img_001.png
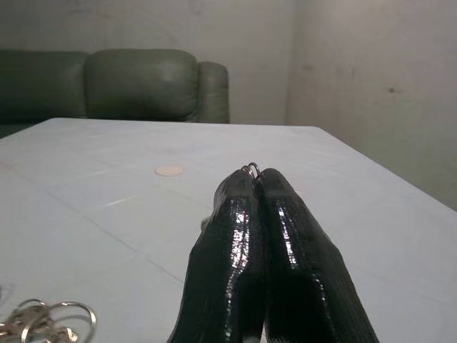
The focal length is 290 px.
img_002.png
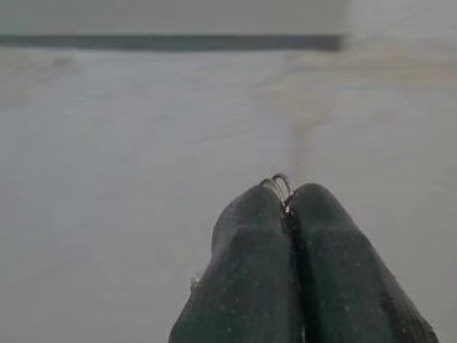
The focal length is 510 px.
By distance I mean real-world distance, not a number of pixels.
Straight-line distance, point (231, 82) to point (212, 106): 22 millimeters.
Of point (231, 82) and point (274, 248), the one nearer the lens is point (274, 248).
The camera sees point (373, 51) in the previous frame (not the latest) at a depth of 873 millimeters.
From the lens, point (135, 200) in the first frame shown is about 359 millimeters away.
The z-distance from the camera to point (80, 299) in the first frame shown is 205 millimeters.
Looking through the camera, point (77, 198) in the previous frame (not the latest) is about 363 millimeters away.
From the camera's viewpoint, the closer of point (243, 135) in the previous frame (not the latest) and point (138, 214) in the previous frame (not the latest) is point (138, 214) in the previous frame (not the latest).
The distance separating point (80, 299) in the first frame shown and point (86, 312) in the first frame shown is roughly 15 millimeters.
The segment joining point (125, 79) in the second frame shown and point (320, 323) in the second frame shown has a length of 327 millimeters.
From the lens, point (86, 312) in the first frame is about 194 millimeters away.
